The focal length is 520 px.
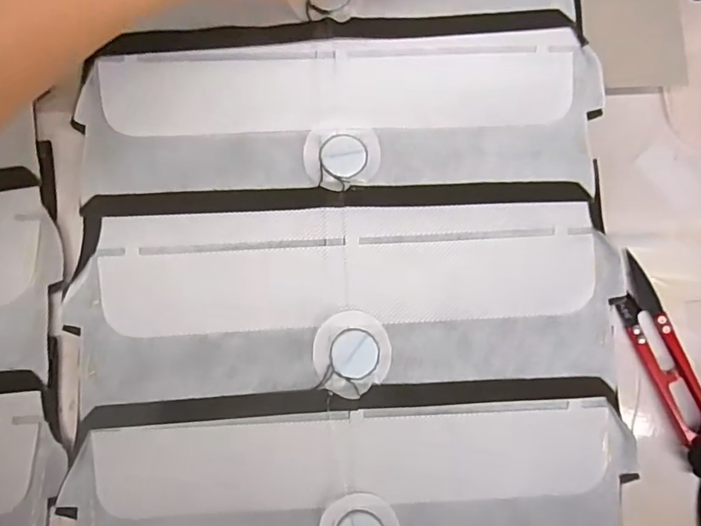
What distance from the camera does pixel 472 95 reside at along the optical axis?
24.6cm

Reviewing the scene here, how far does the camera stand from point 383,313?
0.233m

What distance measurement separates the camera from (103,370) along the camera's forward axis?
0.732 ft

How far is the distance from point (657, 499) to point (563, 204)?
155 mm

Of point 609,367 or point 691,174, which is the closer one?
point 609,367

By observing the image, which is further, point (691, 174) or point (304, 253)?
point (691, 174)

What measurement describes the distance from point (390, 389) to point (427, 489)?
0.046 meters

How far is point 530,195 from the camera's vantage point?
244 millimetres

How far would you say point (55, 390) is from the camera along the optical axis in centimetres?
22.3

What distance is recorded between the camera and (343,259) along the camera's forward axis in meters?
0.236

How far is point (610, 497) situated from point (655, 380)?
0.222 feet

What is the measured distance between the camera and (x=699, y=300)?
27.1 centimetres

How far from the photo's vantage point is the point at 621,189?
0.897 ft

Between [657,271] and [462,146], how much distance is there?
125mm

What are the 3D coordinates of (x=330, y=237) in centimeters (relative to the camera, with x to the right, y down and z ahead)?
(-0.9, -1.2, 23.8)

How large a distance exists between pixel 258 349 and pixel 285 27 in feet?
0.492

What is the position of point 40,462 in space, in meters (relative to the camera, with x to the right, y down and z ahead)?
(-0.130, 0.084, 0.218)

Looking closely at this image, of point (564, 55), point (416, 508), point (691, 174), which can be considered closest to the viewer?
point (416, 508)

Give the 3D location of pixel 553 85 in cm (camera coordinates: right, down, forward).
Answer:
(9.7, -8.5, 24.9)

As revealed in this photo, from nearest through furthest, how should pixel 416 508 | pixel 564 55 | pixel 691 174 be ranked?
pixel 416 508, pixel 564 55, pixel 691 174

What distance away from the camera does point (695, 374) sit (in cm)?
26.0

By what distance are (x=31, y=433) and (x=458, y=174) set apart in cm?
21.8

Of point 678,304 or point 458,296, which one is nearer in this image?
point 458,296
